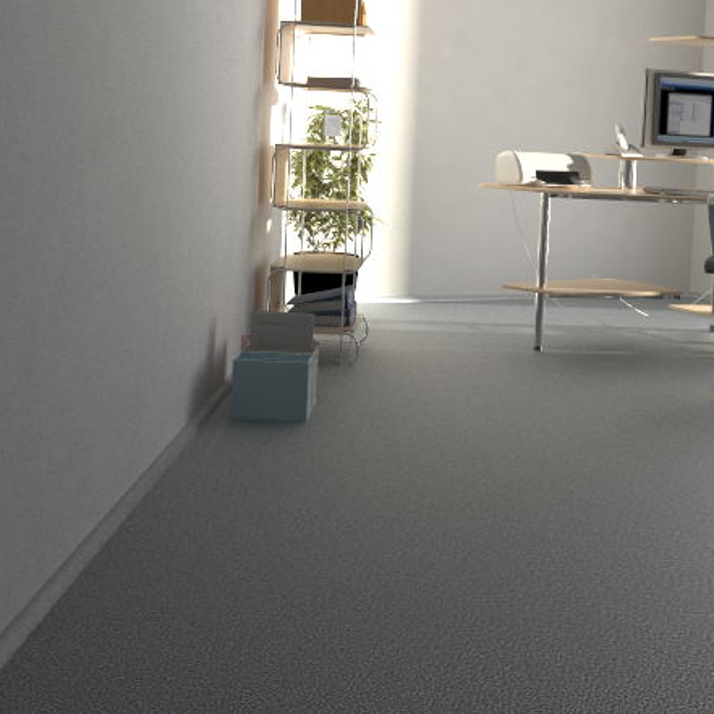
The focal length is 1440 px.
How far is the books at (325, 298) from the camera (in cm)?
611.2
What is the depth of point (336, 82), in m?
6.15
